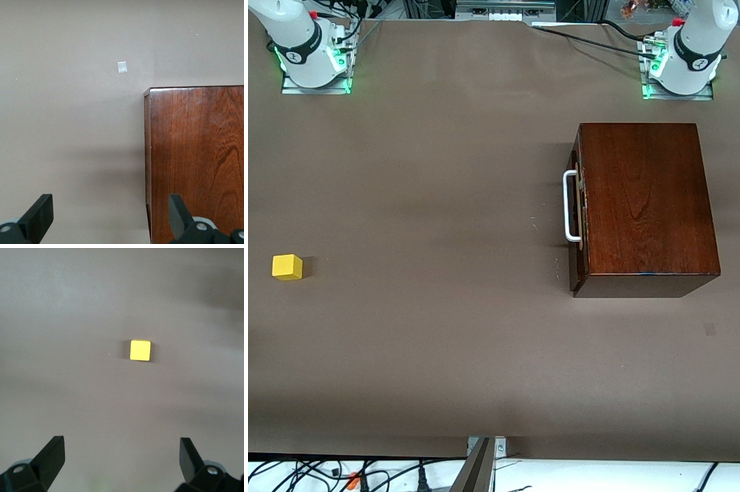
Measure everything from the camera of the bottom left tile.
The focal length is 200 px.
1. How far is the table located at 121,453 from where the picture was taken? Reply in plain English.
From the viewpoint of this photo, the table located at 121,453 is 62.3 cm away.
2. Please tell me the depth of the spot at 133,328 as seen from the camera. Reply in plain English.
The spot at 133,328 lies at roughly 53.7 cm from the camera.
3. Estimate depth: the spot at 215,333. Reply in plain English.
The distance between the lens and the spot at 215,333 is 51.5 cm.
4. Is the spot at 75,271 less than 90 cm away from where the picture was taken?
Yes.
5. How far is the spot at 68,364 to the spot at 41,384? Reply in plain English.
The vector from the spot at 68,364 to the spot at 41,384 has a length of 10.6 cm.
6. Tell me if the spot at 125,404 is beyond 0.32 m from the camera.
Yes.
